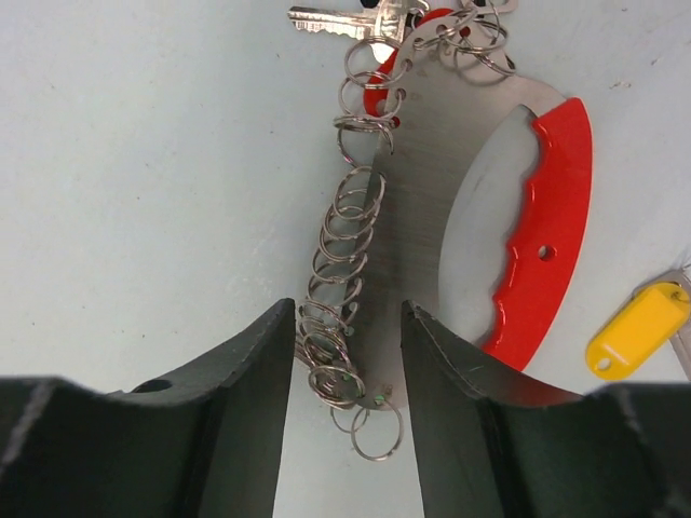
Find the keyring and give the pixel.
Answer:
(365, 125)

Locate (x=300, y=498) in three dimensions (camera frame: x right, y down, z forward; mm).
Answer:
(-22, 106, 188)

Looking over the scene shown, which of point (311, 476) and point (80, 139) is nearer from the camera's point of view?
point (80, 139)

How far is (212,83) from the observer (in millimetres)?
162

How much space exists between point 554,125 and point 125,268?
0.590ft

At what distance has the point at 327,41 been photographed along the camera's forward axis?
0.524 feet

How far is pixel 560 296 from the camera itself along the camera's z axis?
17.1 cm

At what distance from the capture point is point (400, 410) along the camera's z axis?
18.1 centimetres

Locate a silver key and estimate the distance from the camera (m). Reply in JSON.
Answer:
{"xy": [324, 19], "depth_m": 0.159}

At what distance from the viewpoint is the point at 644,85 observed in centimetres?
16.1

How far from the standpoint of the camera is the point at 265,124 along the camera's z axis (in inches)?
6.47

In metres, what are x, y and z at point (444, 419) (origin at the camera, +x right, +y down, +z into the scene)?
(0.019, 0.031, 0.083)

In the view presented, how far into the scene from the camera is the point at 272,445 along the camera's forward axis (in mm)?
110

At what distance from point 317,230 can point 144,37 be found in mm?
99

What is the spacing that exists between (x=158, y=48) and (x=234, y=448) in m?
0.15

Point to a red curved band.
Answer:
(545, 237)

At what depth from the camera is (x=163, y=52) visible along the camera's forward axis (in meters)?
0.16

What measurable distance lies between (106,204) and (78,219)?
1.4 cm
